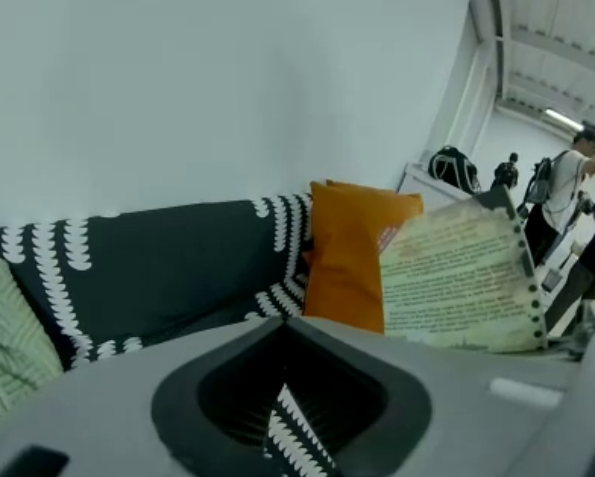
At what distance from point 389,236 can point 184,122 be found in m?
0.467

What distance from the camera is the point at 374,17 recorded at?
57.8 centimetres

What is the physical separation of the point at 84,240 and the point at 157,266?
0.559ft

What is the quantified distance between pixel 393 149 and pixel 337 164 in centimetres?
51.2

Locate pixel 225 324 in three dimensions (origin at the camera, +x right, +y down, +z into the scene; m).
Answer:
(-0.198, 0.244, 0.617)

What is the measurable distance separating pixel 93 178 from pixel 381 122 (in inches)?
42.98

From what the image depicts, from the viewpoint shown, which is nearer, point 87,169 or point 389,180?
point 87,169

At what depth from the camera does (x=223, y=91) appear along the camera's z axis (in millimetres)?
447

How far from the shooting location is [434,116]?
4.482ft

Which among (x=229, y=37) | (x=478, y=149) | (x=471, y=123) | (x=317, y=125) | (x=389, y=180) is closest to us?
(x=229, y=37)

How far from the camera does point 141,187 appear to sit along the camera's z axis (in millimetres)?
440

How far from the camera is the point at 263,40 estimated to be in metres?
0.426

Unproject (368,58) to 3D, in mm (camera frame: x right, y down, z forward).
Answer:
(272, -653, 675)

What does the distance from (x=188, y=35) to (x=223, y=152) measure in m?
0.285

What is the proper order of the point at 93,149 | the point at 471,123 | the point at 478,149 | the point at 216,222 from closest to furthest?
1. the point at 93,149
2. the point at 216,222
3. the point at 471,123
4. the point at 478,149

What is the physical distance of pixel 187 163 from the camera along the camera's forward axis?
1.602 ft

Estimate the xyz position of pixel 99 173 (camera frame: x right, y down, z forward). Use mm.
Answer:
(-403, -120, 361)

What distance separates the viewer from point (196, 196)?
55.1cm

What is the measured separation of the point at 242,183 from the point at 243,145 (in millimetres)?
111

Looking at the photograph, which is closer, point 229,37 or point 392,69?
point 229,37

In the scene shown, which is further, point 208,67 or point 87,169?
point 208,67

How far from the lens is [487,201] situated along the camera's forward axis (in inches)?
8.12

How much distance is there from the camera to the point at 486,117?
3394 millimetres
